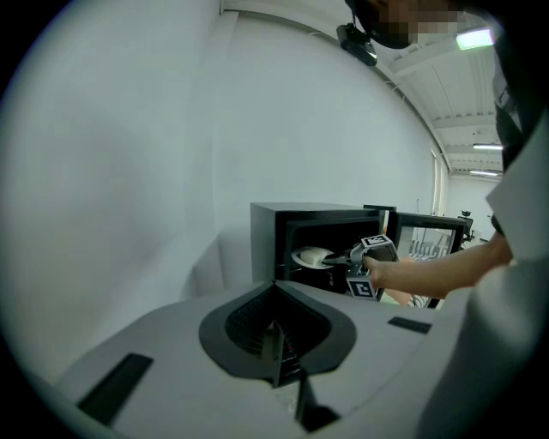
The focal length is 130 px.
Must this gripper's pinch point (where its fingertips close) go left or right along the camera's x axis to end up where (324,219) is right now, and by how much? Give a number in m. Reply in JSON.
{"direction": "right", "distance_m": 0.100}

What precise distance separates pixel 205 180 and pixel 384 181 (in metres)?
1.514

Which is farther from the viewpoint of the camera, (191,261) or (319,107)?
(319,107)

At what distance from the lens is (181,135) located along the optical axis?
1.514ft

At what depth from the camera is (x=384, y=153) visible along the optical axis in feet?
3.220

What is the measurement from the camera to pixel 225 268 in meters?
0.710

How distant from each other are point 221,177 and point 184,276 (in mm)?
514

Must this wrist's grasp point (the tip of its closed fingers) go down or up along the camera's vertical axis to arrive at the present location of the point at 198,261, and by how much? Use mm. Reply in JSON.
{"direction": "down", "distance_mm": 176}

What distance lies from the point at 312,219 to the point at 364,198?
99.2 cm

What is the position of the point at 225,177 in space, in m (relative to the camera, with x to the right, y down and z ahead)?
(-0.257, -0.212, 0.629)

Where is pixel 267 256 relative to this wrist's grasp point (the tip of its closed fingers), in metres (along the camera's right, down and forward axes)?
(-0.025, 0.034, 0.180)

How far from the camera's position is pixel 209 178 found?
600 millimetres

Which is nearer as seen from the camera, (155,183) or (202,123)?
(155,183)

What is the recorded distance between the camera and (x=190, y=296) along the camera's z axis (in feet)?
1.666

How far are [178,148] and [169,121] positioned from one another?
14.2 centimetres

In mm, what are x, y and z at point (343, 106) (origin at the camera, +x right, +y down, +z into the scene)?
(545, -893, 763)

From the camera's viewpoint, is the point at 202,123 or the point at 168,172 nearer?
the point at 168,172

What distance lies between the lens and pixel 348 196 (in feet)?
2.965

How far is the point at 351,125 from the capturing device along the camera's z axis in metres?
0.811

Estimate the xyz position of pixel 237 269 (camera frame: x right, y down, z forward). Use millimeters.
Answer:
(-227, 308, 735)

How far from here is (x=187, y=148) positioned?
0.527 meters

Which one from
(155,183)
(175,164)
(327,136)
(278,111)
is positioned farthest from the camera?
(327,136)

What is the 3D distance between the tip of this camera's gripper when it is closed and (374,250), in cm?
28.9

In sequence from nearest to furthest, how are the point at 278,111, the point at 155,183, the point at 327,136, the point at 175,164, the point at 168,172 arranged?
the point at 155,183
the point at 168,172
the point at 175,164
the point at 278,111
the point at 327,136

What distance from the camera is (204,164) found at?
57.6 cm

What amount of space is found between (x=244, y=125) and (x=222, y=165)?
0.833 feet

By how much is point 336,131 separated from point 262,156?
1.979ft
